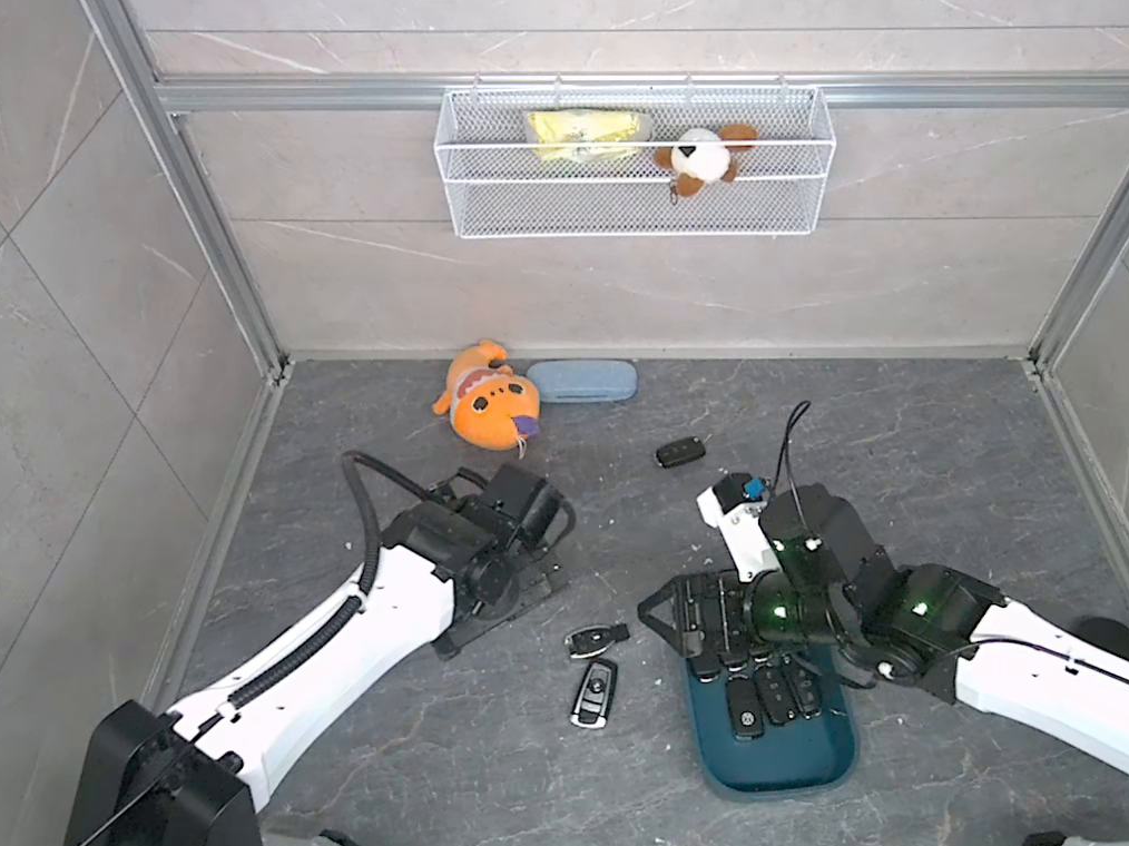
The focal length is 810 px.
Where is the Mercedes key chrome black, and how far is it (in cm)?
(590, 640), 92.9 cm
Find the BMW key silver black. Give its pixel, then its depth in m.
(596, 688), 0.886 m
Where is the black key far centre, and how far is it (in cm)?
(687, 450), 110.5 cm
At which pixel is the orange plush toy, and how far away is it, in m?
(492, 405), 1.062 m
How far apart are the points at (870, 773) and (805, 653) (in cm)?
13.6
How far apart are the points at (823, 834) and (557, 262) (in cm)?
78.3
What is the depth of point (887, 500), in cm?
106.7
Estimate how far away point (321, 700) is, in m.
0.478
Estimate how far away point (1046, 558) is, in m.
1.017
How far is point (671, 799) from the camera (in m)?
0.830
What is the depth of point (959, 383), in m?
1.204
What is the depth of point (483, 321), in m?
1.221
